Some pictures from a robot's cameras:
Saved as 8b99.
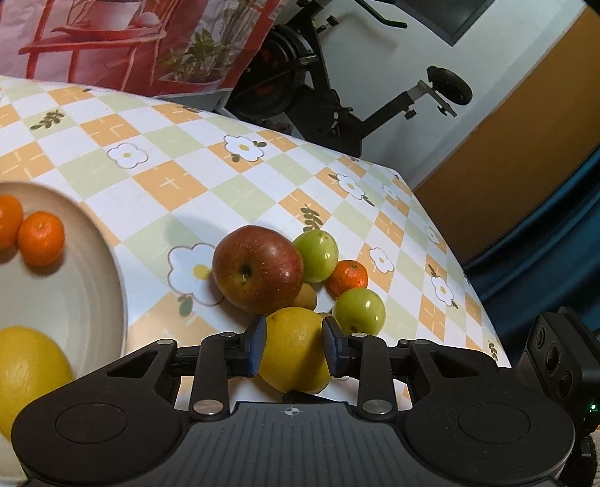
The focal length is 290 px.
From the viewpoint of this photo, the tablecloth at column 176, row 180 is 25 centimetres away.
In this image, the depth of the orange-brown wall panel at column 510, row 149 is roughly 66 centimetres.
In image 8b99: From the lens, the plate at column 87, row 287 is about 15 centimetres away.
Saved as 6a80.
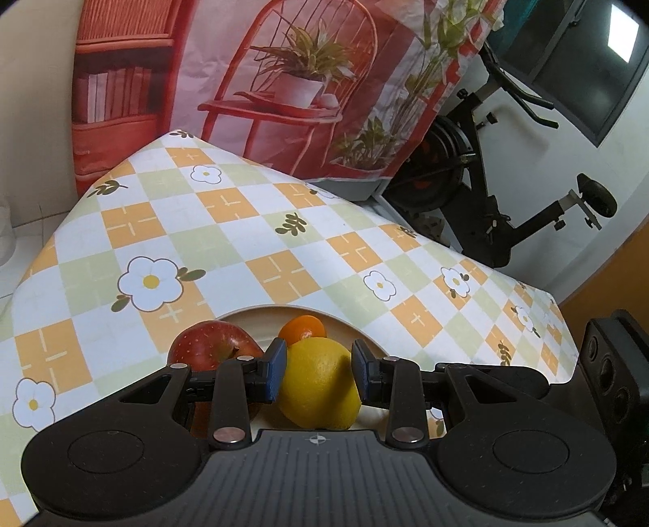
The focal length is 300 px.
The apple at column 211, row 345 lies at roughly 15 centimetres from the camera.
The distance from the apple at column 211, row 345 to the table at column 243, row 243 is 16 centimetres.
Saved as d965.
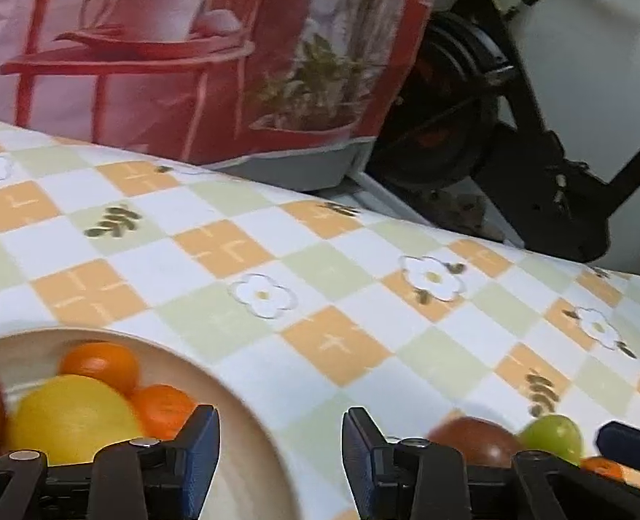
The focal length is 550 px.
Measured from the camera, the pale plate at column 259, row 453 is 24 centimetres away.
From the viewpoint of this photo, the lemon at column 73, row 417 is 18 centimetres away.
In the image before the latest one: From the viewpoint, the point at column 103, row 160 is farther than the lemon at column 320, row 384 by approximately 32 centimetres.
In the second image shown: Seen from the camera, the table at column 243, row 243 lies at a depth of 29 centimetres.
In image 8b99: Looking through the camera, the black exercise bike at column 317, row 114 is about 118 centimetres away.
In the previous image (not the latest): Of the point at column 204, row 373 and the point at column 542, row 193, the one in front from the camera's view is the point at column 204, row 373.
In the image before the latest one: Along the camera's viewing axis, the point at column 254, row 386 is 10 centimetres out.
